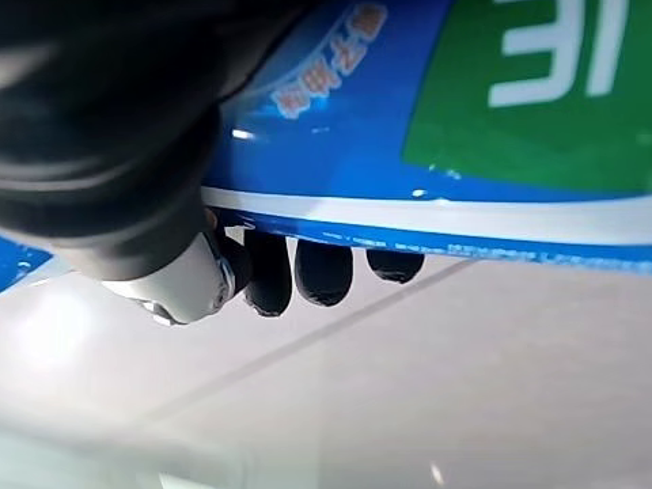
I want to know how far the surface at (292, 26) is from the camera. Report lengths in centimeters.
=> The camera is 8.7 cm from the surface at (292, 26).
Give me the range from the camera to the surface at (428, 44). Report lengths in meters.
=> Close to 0.077 m.
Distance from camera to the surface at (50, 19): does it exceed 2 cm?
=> yep
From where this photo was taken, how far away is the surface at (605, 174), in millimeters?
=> The depth is 65 mm.
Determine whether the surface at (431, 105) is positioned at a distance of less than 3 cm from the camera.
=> nope
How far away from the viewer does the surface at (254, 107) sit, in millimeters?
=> The camera is 95 mm from the surface at (254, 107).
